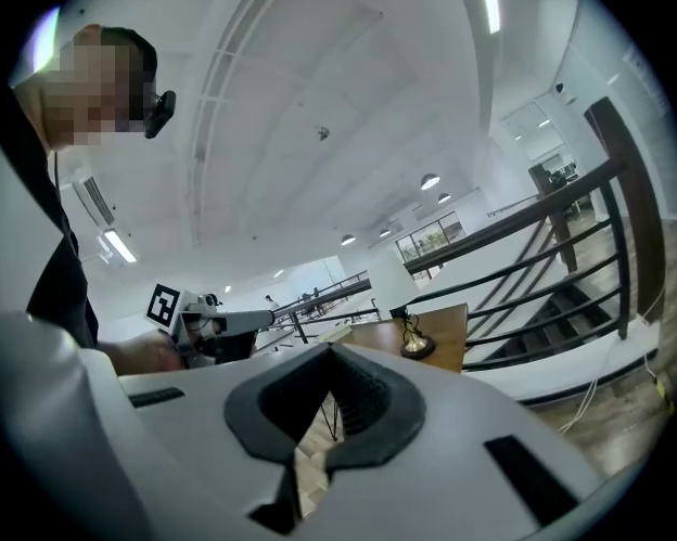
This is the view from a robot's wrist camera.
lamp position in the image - (x=412, y=340)
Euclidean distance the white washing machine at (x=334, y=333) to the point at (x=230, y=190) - not visible
